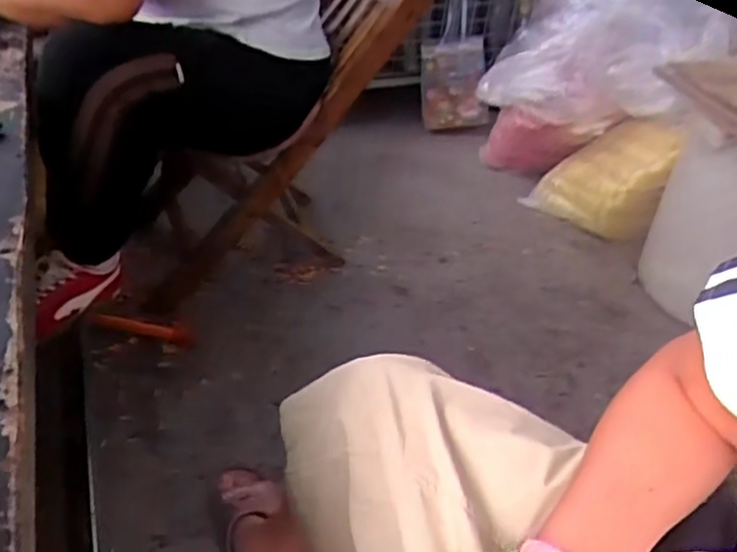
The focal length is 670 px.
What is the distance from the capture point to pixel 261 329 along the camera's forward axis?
4.104 feet

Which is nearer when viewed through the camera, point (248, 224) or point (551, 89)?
point (248, 224)

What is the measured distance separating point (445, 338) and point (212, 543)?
559mm

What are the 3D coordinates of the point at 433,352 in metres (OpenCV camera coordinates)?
(0.121, 0.143, 1.264)

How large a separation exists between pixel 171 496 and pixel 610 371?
82.2 centimetres

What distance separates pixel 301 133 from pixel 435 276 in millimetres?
461

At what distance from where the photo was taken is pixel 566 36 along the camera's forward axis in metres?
1.523

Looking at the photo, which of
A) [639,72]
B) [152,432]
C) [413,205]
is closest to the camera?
[152,432]

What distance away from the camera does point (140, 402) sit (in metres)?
1.125

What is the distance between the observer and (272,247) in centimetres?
132.8

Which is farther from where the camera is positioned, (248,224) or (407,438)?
(248,224)

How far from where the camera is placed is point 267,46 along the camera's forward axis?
101.9 centimetres

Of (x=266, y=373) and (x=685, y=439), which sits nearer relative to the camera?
(x=685, y=439)

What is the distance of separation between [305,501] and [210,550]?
0.307 metres

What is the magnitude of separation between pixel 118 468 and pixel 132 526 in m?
0.099

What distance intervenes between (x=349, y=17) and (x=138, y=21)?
0.399 meters

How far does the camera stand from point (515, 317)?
134.4cm

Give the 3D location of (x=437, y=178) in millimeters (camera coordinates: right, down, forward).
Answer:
(168, -240, 1653)

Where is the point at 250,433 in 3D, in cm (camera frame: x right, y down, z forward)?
(-19.5, 26.1, 111.2)

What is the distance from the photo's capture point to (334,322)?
1.291 meters

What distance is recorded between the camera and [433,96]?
176.9 centimetres

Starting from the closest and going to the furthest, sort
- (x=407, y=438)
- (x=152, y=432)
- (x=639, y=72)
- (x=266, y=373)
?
(x=407, y=438)
(x=152, y=432)
(x=266, y=373)
(x=639, y=72)

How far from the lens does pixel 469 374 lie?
1232 millimetres
